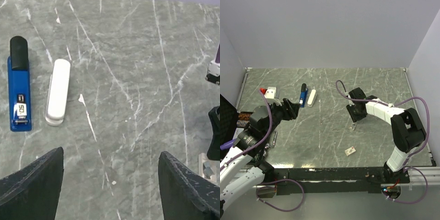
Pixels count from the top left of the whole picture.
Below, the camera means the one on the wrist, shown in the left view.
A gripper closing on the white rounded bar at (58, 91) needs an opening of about 3.1 cm.
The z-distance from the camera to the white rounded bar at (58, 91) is 43.1 cm.
